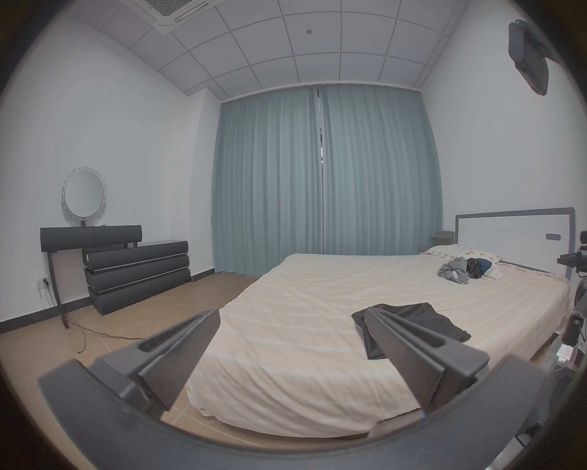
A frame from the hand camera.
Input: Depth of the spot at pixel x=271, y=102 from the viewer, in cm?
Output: 199.1 centimeters, roughly.
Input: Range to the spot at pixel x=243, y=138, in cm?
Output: 210.1 centimeters.
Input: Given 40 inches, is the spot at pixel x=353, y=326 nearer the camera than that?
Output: yes
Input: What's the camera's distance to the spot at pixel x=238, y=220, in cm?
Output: Close to 216.8 centimeters.
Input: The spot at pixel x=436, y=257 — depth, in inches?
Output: About 47.7 inches from the camera.
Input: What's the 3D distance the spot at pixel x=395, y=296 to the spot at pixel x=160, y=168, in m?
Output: Approximately 2.718 meters.
